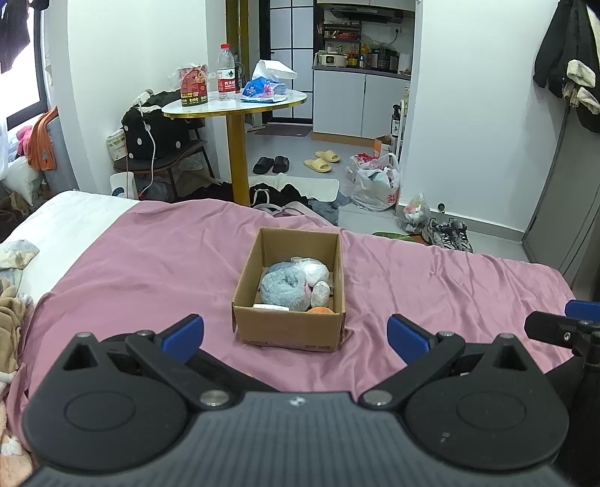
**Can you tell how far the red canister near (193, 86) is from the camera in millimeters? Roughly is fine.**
777 millimeters

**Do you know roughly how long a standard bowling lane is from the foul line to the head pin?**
It is 60 feet, or about 18.3 metres, from the foul line to the head pin.

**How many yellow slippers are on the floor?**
Two

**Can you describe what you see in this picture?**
I see an open box of soft-looking items in a lived-in room, with a round table, a chair and a kitchen area further back.

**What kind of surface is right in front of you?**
It is a bed with a pink cover over it.

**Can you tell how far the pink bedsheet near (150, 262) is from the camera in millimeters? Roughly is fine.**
559 millimeters

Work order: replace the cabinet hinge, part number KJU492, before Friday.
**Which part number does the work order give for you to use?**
Part number KJU492

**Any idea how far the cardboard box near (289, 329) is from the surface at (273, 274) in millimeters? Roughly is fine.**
108 millimeters

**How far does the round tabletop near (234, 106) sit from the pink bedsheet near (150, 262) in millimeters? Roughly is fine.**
520 millimeters

